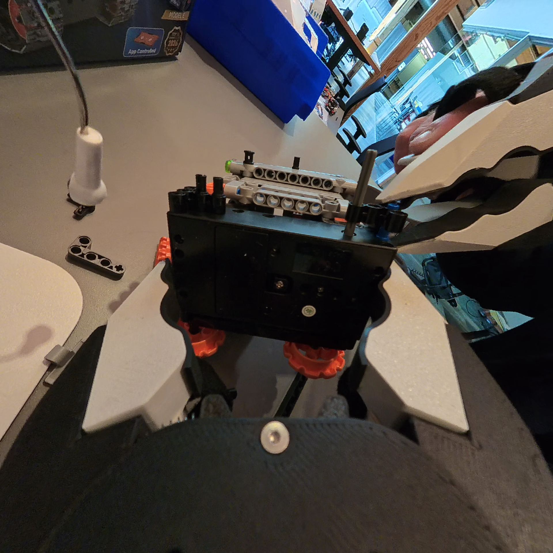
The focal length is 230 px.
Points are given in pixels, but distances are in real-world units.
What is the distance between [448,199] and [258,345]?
0.175m

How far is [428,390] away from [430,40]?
7199mm

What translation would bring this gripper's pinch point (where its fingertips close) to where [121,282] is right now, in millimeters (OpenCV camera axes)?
(-104, 20, 4)

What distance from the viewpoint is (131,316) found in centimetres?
8.5

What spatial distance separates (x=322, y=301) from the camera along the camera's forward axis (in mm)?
118

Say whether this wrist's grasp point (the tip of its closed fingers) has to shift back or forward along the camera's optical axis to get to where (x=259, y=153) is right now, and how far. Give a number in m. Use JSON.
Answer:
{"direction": "forward", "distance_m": 0.177}

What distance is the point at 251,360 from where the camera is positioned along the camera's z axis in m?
0.192

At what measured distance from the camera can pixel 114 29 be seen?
0.201 m

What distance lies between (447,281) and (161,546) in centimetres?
374.3

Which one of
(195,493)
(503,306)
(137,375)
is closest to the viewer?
(195,493)

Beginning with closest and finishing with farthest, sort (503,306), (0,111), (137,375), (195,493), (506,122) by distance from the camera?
(195,493)
(137,375)
(506,122)
(0,111)
(503,306)

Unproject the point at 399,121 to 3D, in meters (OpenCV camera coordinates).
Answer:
(2.450, -3.106, 4.638)

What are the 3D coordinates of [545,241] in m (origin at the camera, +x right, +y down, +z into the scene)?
(0.156, -0.020, 0.135)

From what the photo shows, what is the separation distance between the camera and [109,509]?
1.58 inches

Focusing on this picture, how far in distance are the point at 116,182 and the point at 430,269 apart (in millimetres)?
3733

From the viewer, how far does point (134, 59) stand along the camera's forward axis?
0.809 feet

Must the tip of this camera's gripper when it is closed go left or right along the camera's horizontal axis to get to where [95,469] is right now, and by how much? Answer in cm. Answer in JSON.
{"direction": "left", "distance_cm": 3.7}

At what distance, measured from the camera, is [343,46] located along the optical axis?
79.95 inches

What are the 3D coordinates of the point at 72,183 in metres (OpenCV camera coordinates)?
(-0.060, -0.027, 0.068)

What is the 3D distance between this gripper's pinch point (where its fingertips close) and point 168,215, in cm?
6.9

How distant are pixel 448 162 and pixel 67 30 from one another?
0.907 feet

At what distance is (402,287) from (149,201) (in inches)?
7.73

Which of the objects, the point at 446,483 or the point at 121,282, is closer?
the point at 446,483

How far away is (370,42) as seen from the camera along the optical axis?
1999mm

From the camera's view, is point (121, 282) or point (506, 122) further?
point (121, 282)

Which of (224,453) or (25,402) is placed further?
(25,402)

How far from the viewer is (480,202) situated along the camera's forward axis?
136 millimetres
